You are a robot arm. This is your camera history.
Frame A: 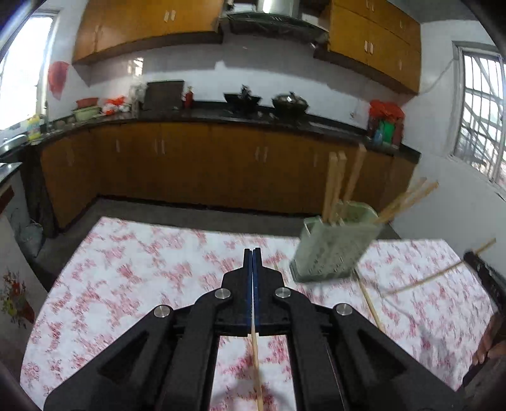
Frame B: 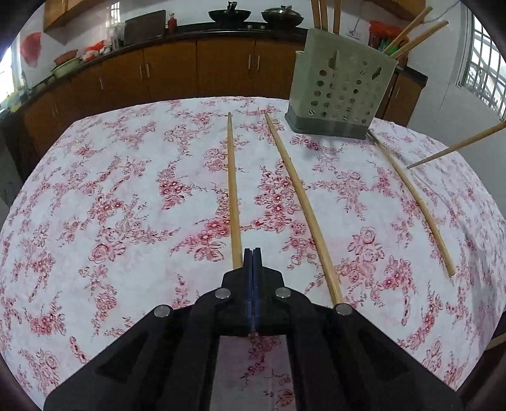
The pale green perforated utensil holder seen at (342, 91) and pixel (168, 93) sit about 136.7 cm from each other.
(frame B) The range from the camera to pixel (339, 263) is 13.3 cm.
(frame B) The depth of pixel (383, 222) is 16.0 cm.
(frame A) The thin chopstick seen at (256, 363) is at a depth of 19.9 cm.
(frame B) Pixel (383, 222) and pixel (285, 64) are 133.4 cm apart.
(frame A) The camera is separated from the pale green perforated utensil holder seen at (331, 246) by 29.1 cm.
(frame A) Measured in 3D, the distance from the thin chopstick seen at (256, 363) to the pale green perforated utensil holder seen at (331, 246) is 21.1 cm.
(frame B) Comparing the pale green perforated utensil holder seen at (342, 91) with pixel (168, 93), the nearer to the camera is the pale green perforated utensil holder seen at (342, 91).
